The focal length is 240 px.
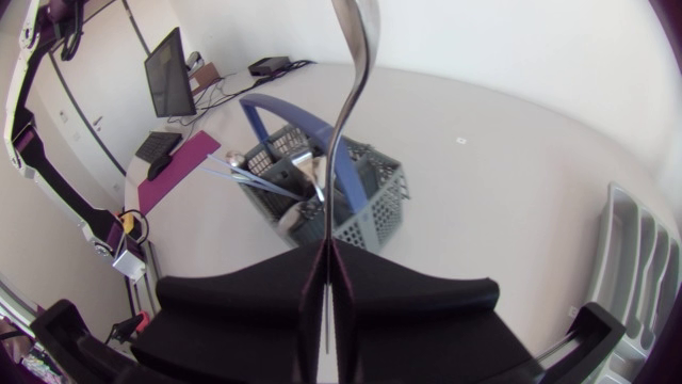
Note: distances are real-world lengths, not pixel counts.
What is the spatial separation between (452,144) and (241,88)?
1006mm

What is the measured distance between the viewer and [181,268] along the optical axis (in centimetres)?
39.7

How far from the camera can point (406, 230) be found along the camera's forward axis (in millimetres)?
337

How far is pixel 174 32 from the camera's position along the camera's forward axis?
67.3 cm

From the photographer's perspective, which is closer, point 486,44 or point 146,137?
point 486,44

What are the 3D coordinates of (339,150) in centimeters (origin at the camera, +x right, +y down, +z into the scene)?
(0.6, -2.3, 19.4)

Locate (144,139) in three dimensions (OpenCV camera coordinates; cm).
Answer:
(-201.2, -43.6, 201.3)

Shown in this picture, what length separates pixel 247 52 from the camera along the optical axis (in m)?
1.361

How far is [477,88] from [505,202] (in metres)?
0.395

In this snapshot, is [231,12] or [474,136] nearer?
[474,136]

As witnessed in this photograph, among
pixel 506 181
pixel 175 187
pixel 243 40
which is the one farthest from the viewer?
pixel 243 40

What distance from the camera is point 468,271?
0.266 m

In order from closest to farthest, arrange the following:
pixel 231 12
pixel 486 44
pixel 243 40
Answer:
1. pixel 486 44
2. pixel 231 12
3. pixel 243 40

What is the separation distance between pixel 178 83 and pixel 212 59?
1386mm

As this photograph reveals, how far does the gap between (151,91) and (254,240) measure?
51.21 inches

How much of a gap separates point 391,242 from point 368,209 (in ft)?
0.381

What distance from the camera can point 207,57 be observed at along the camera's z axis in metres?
1.940

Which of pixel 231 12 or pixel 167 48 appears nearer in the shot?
pixel 167 48

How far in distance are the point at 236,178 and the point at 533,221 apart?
1.463 feet

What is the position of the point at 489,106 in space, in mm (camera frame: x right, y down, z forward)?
(388, -181, 483)

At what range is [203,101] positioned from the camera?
1157 mm

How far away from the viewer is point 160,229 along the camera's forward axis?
0.498m

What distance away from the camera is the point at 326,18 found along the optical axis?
2.551ft
